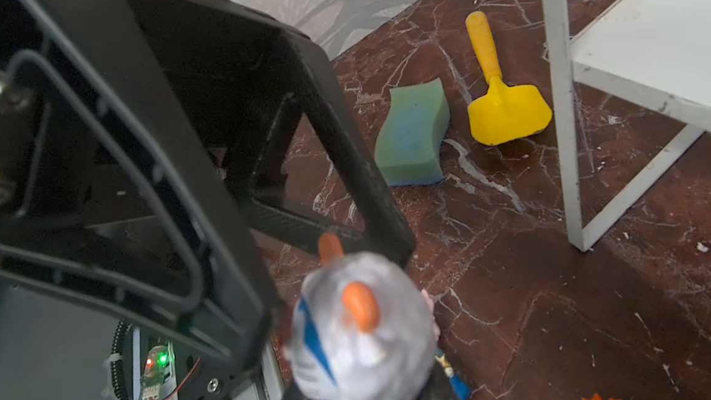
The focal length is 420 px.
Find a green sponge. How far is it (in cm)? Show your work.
Pixel: (418, 116)
Edge pixels: (381, 128), (443, 135)
Apparent size = sqrt((443 - 381)**2 + (135 - 128)**2) = 62 px
True size ~ 6.3 cm
Distance = focal length * true size / apparent size = 420 * 6.3 / 62 = 42.7 cm
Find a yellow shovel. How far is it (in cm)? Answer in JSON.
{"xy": [509, 113], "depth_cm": 40.9}
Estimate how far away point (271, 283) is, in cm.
7.2
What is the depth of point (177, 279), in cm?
8.2
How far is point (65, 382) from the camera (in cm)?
41.1
